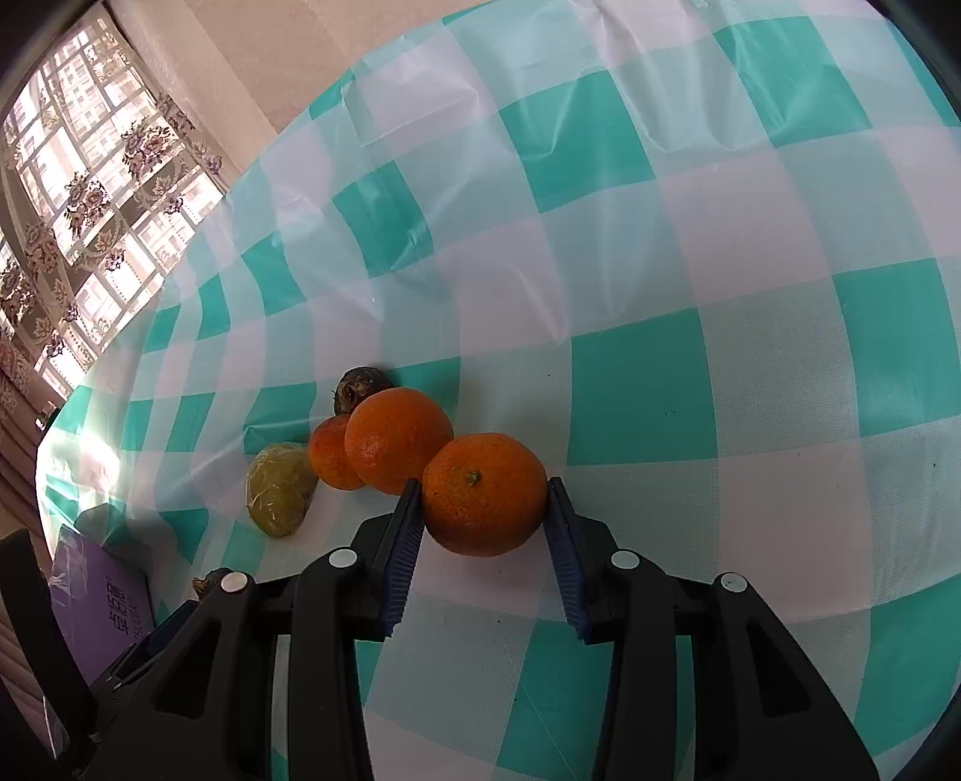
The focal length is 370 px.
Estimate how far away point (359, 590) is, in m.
0.071
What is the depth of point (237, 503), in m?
0.223
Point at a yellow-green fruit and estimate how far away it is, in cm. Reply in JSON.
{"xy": [281, 481], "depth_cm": 18.0}
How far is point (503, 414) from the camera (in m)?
0.159
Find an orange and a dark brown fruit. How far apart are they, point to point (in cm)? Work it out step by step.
Orange: at (485, 486), depth: about 10.2 cm
Dark brown fruit: at (365, 381), depth: about 18.9 cm
Difference across the image: about 7.2 cm
Depth difference = 18.9 - 10.2 = 8.7 cm
Distance = sqrt(difference across the image^2 + depth difference^2) = sqrt(7.2^2 + 8.7^2) = 11.3 cm
